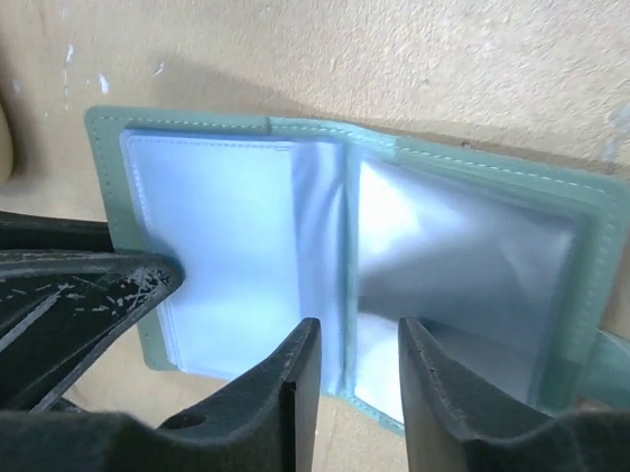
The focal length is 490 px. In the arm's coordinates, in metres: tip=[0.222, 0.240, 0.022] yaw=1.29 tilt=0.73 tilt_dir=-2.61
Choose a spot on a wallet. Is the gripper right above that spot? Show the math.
Wallet: pixel (346, 224)
Spot straight below the gripper: (375, 314)
Gap right in the image ≈ -0.010 m
Gap up in the image ≈ 0.028 m
Image right, in the arm's axes = (cos(yaw), sin(yaw)) = (cos(1.29), sin(1.29)) = (0.277, 0.961)
Image up, in the arm's axes = (-sin(yaw), cos(yaw)) = (-0.961, 0.277)
Move = gap right * image right + gap up * image up = -0.010 * (0.277, 0.961) + 0.028 * (-0.961, 0.277) = (-0.030, -0.002) m
Goal = tip + move = (0.222, 0.240) + (-0.030, -0.002) = (0.192, 0.238) m
Distance to move = sqrt((-0.030)^2 + (-0.002)^2) = 0.030 m
Lined up (within 0.02 m)? 0.030 >= 0.02, so no
